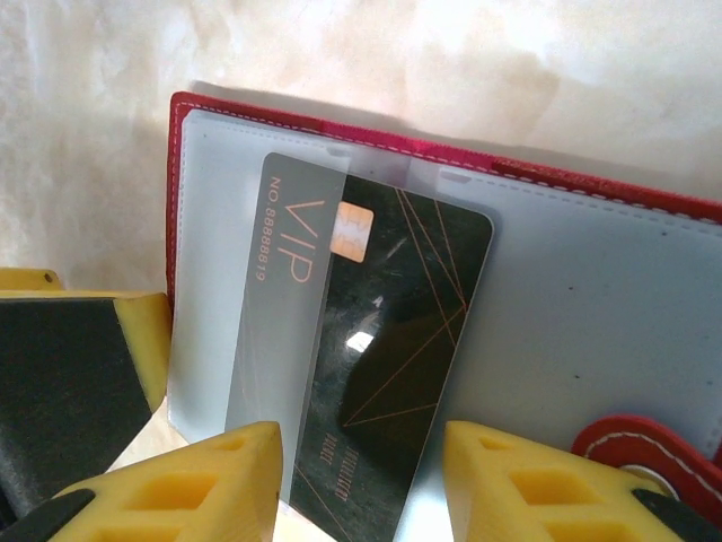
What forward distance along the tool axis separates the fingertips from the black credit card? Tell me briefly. Estimated 0.4 inches.
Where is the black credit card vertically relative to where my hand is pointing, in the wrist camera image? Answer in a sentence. Jog 0.8 inches up.
